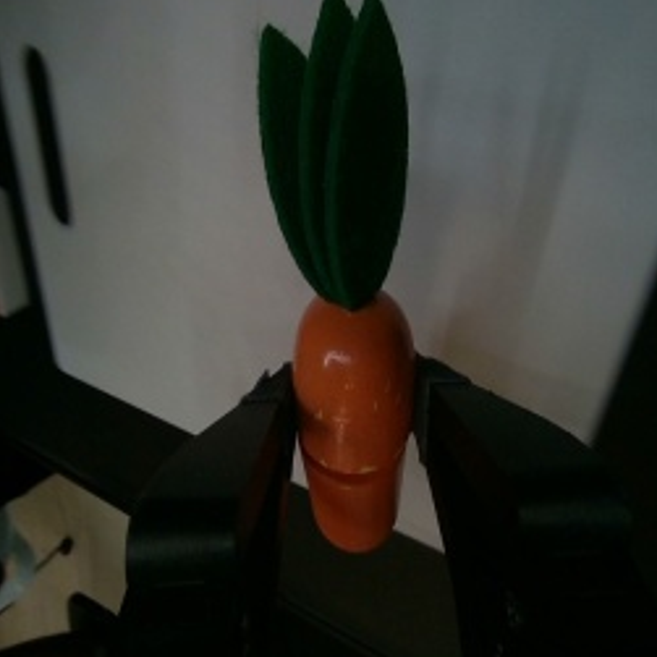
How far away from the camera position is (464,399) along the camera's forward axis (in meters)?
0.10

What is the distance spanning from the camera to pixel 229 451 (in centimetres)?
8.8

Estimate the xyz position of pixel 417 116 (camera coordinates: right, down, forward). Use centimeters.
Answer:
(3.5, -6.2, 16.1)

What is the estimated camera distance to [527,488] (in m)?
0.07

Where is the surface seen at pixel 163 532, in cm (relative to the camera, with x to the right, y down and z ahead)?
(-2.8, 2.6, 7.0)

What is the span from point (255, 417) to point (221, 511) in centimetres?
3.2

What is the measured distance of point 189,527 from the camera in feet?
0.23

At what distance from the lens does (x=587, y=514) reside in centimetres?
7.0

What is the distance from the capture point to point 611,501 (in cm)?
7.1

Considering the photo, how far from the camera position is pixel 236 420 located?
0.10 metres

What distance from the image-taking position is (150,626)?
66 millimetres

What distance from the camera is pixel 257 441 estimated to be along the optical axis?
92 mm

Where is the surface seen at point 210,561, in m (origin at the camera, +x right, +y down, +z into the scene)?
(-0.020, 0.030, 0.070)
